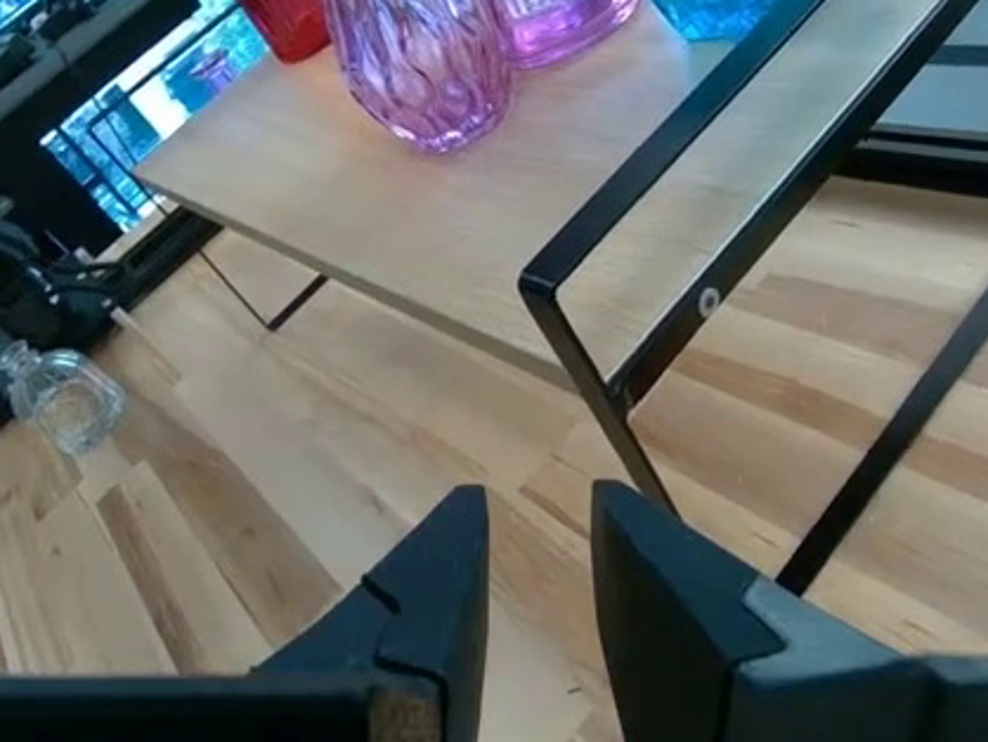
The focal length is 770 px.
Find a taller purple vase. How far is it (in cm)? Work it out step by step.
Pixel: (412, 15)
Edge pixels: (339, 55), (507, 55)
Size in pixels = 507 − 339 = 168 px
Physical size ≈ 5.8 cm
Distance = focal length × physical size / size in pixels = 770 × 5.8 / 168 = 26.6 cm
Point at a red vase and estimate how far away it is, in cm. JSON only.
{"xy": [287, 29], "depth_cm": 44.1}
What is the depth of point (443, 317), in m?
0.222
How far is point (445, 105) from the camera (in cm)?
26.3
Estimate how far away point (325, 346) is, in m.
0.514
